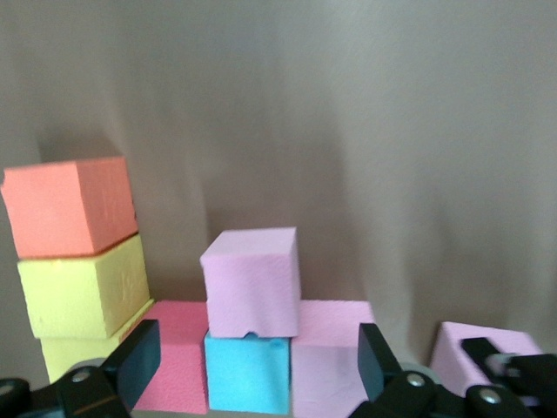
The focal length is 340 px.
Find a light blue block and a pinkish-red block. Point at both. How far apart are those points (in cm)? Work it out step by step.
Light blue block: pixel (248, 367), depth ~ 23.0 cm
Pinkish-red block: pixel (70, 208), depth ~ 21.9 cm
Gap in the image plane ~ 15.8 cm
Depth gap = 23.0 - 21.9 = 1.1 cm
Total distance = sqrt(gap in the image plane**2 + depth gap**2) = sqrt(15.8**2 + 1.1**2) = 15.8 cm
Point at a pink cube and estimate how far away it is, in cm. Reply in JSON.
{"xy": [250, 266], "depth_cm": 21.0}
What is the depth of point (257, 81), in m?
0.245
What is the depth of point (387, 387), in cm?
10.1
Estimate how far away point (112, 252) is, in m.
0.244
